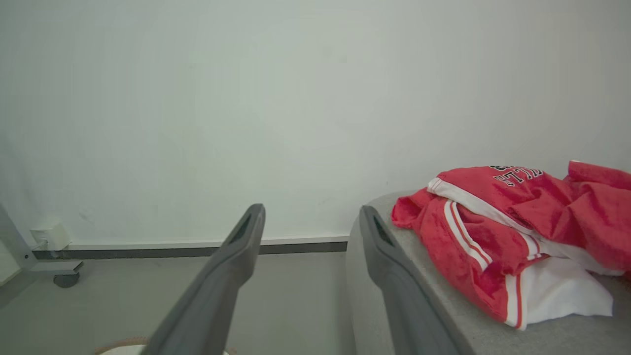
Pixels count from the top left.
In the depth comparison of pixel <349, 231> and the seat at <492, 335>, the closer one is the seat at <492, 335>.
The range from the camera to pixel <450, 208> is 0.305 m.
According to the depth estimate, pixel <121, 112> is 0.637 m from the camera.
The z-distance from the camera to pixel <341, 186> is 0.733 m.
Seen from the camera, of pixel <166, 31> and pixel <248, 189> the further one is pixel <248, 189>.
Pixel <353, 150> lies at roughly 0.683 m from the camera.
